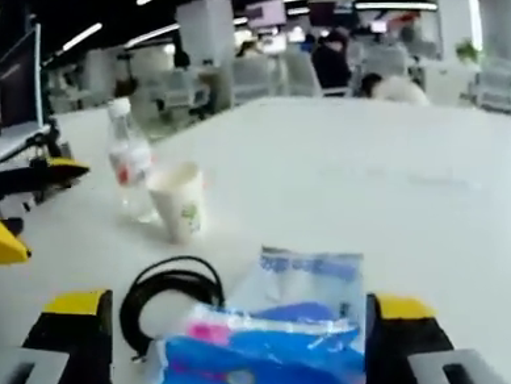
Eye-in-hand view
Hooking the bottle located at (132, 157) and towing it leftward across the picture would take it which way, toward the centre or away from the centre?
Options: toward the centre | away from the centre
away from the centre
Is it true that the bottle located at (132, 157) is anywhere but the left half of the image?
Options: yes | no
no
